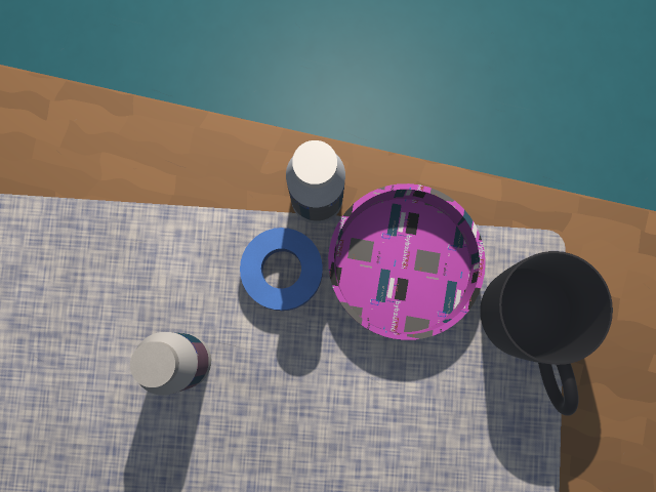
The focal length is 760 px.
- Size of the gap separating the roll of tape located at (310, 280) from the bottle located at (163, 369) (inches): 2.1 in
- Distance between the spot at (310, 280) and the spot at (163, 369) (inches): 5.8 in
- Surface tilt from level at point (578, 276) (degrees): 88 degrees
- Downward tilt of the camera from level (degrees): 82 degrees
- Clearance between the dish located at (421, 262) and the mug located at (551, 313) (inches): 0.3 in
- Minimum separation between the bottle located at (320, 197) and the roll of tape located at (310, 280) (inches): 0.5 in
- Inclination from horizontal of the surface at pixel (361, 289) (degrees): 0 degrees
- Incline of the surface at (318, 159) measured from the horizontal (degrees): 0 degrees
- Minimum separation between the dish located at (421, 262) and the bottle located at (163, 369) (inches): 4.3 in
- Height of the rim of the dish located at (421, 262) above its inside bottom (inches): 1.2 in
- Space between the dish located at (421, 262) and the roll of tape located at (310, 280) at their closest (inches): 0.2 in
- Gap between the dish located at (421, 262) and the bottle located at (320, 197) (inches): 0.3 in
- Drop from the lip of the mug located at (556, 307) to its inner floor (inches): 3.1 in
